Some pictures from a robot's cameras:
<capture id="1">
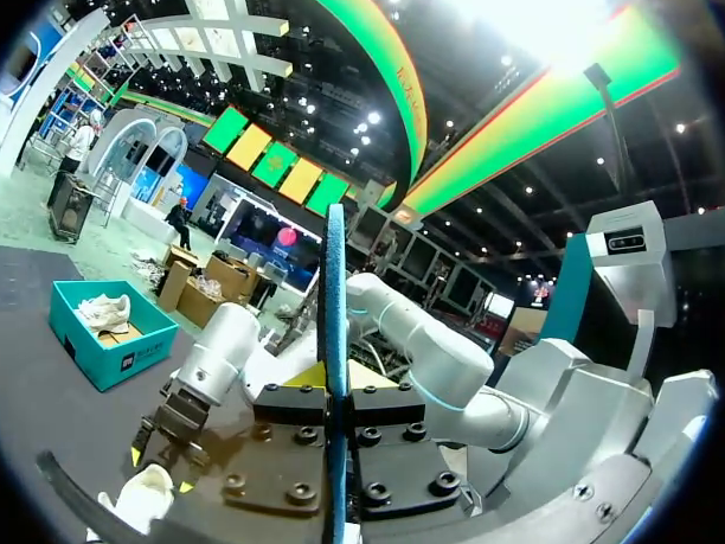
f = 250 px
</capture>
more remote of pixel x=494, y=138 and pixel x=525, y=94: Pixel x=494, y=138
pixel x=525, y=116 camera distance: 9 ft
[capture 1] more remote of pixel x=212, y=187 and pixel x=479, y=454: Pixel x=212, y=187
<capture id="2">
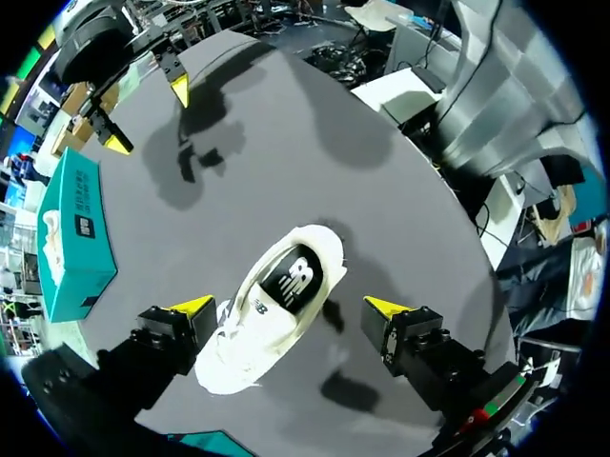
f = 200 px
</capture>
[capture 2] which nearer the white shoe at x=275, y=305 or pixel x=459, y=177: The white shoe at x=275, y=305
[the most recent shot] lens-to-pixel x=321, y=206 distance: 1 ft
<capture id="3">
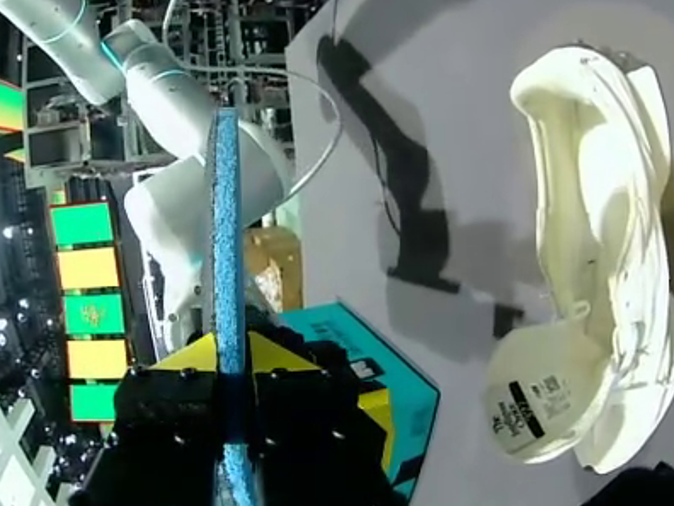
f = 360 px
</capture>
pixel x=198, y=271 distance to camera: 1 ft
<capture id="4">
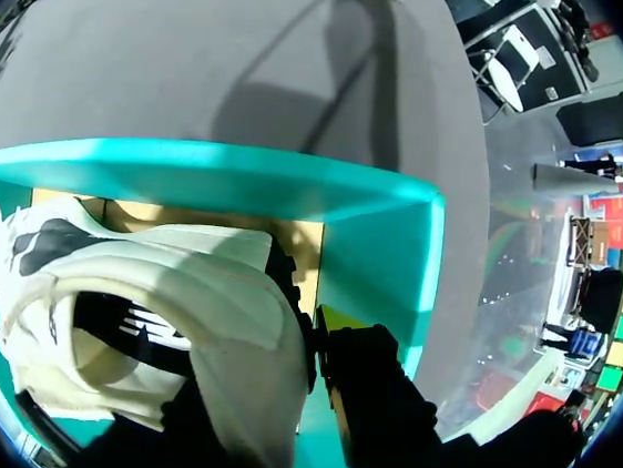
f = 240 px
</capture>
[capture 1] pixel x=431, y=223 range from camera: 24 ft
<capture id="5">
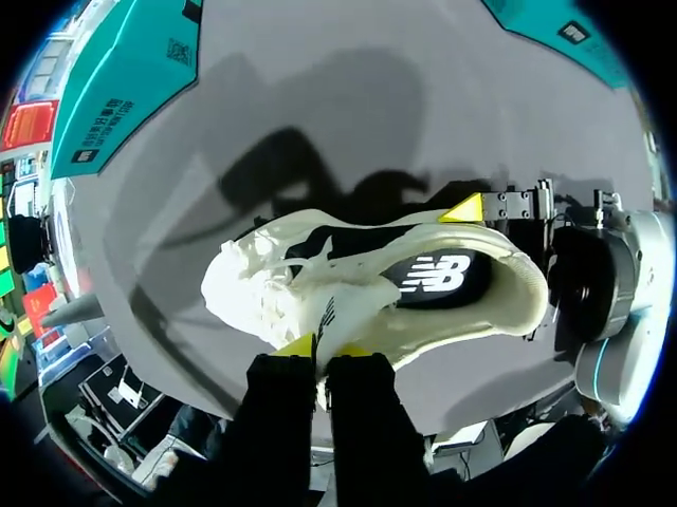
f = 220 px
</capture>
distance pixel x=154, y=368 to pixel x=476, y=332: 2 ft
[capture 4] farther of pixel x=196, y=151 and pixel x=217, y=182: Pixel x=217, y=182
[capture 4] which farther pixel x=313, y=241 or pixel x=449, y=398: Pixel x=449, y=398
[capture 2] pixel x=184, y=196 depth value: 1 ft
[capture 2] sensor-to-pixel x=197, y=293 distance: 1 ft
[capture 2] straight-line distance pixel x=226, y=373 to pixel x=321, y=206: 1 ft
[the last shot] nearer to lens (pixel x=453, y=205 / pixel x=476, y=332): Pixel x=476, y=332
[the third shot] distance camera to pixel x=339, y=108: 2 ft
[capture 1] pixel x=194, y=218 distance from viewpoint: 20 ft
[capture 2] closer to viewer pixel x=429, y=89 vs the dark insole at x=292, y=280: The dark insole at x=292, y=280
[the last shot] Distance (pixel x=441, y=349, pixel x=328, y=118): 1 ft
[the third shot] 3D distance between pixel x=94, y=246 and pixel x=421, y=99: 23 ft
